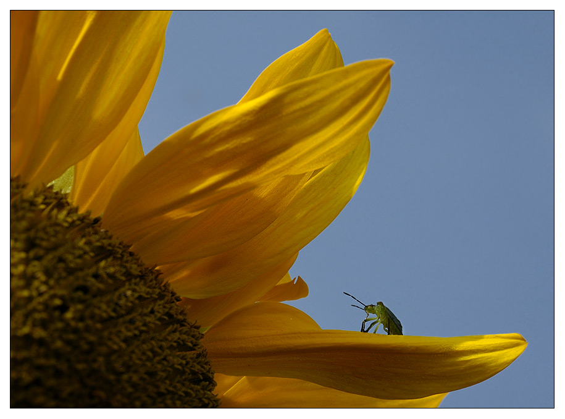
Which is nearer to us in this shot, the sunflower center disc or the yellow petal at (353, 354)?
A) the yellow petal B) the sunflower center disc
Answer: B
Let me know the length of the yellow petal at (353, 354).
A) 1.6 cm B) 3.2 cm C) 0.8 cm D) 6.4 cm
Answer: D
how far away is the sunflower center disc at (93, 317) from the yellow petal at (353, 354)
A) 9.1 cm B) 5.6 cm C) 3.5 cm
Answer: B
